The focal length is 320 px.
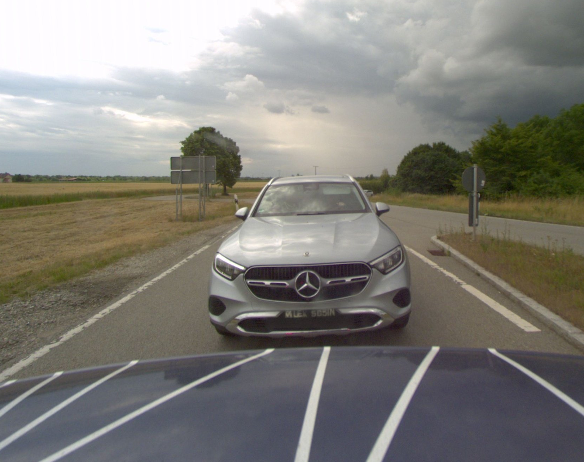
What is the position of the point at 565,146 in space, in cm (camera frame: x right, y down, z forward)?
(2201, -666, 2274)

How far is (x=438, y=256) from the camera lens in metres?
6.63

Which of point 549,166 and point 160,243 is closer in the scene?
point 160,243

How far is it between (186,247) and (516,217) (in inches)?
519

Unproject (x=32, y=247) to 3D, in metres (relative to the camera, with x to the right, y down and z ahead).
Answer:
(-7.49, 0.40, 10.53)

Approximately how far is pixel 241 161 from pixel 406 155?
2671 centimetres

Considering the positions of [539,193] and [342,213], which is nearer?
[342,213]

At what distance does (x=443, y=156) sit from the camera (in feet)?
126

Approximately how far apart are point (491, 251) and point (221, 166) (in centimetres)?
3556

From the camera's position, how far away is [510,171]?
21054 mm

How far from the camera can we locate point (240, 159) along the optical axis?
4657cm

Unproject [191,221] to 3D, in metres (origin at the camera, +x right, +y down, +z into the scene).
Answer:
(-4.30, -0.52, 14.82)

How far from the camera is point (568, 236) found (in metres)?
8.91

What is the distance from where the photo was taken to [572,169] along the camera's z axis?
2229cm

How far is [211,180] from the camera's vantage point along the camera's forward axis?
15.0 m

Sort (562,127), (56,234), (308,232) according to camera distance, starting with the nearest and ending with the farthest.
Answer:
(308,232) → (56,234) → (562,127)

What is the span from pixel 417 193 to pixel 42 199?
3498 centimetres

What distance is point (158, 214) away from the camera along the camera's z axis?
1864cm

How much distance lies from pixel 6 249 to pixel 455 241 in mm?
12310

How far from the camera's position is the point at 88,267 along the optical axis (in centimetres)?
752

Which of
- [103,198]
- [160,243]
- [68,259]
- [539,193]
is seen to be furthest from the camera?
[103,198]

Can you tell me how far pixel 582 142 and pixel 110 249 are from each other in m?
30.1

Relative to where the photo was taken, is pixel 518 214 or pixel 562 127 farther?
pixel 562 127
